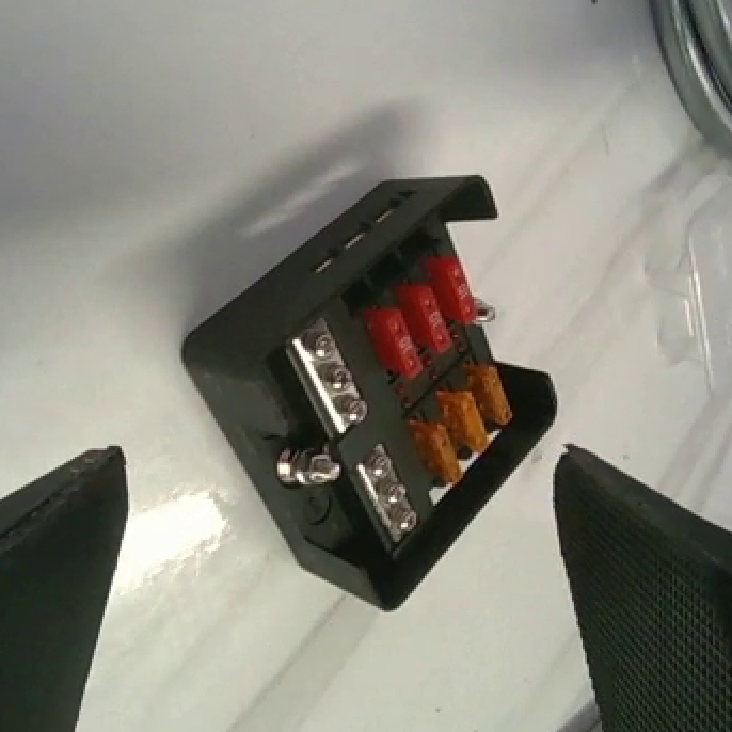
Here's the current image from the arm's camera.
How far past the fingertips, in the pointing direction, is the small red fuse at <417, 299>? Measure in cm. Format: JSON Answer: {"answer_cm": 7}
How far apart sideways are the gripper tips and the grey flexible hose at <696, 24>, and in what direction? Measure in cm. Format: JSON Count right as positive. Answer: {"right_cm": 14}
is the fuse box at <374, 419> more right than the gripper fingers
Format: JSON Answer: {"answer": true}
